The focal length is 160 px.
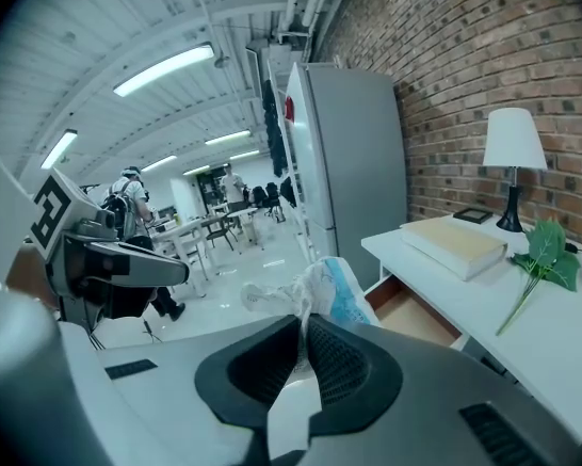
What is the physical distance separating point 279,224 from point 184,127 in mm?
3186

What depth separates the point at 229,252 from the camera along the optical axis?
9.150ft

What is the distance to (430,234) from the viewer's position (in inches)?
11.96

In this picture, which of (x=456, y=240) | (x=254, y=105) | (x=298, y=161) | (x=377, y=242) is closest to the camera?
(x=456, y=240)

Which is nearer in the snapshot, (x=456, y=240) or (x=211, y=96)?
(x=456, y=240)

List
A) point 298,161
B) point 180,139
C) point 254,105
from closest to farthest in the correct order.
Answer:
point 298,161
point 254,105
point 180,139

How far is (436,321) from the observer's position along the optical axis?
1.036 ft

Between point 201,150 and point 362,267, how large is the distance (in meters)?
4.660

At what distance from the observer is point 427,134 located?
0.590 metres

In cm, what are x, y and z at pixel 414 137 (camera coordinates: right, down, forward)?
(68.8, -55.6, 68.5)

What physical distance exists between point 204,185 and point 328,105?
4.338 metres

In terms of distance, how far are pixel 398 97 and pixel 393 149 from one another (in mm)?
371

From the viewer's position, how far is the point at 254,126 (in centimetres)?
377.5

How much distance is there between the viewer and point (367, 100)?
0.640 m

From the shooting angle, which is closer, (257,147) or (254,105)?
(254,105)

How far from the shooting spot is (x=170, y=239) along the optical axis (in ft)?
4.657

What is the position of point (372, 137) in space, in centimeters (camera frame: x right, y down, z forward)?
(41.2, -50.3, 70.0)

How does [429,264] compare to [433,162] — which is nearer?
[429,264]

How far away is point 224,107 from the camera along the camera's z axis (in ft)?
8.701

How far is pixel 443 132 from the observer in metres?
0.496

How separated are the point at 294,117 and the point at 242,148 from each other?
12.235ft

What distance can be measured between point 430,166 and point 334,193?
0.565 m

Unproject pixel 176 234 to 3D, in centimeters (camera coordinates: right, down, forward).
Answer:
(-112.9, 0.9, 143.7)
